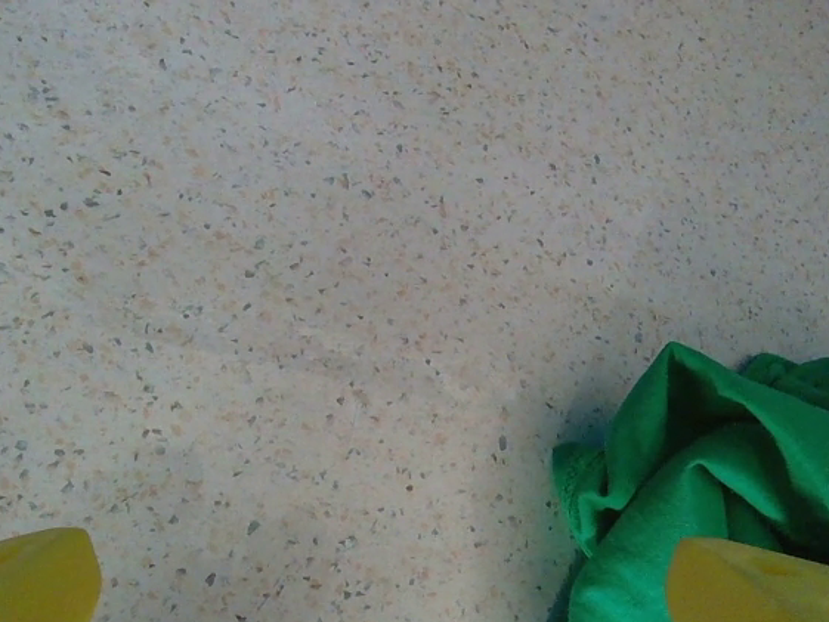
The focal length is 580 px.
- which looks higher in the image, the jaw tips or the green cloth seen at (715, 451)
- the green cloth seen at (715, 451)
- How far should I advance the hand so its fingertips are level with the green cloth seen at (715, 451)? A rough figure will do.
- 3 in
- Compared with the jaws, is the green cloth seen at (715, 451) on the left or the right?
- right
